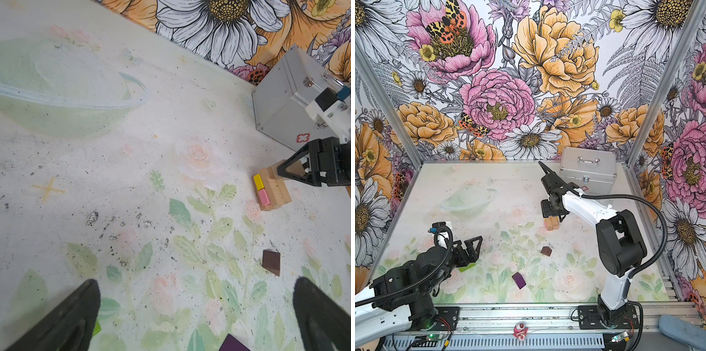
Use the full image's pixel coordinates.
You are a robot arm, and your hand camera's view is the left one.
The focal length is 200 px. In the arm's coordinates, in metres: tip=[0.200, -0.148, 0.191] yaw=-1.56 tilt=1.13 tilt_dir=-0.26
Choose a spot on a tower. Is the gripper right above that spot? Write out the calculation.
Tower: at (273, 193)
Going straight down, the gripper lands at: (114, 310)
Error right in the image ≈ 0.244 m
Error up in the image ≈ 0.176 m
Image right, in the arm's axes = (cos(yaw), sin(yaw)) = (cos(-1.56), sin(-1.56)) = (0.011, -1.000)
Image up, in the arm's axes = (-sin(yaw), cos(yaw)) = (1.000, 0.011)
Move = error right * image right + error up * image up = 0.244 * (0.011, -1.000) + 0.176 * (1.000, 0.011) = (0.179, -0.242) m
New position = tip + move = (0.200, -0.148) + (0.179, -0.242) = (0.379, -0.390) m
Length of the move = sqrt(0.179^2 + (-0.242)^2) = 0.301 m
Lined up (within 0.02 m)? 0.301 >= 0.02, so no
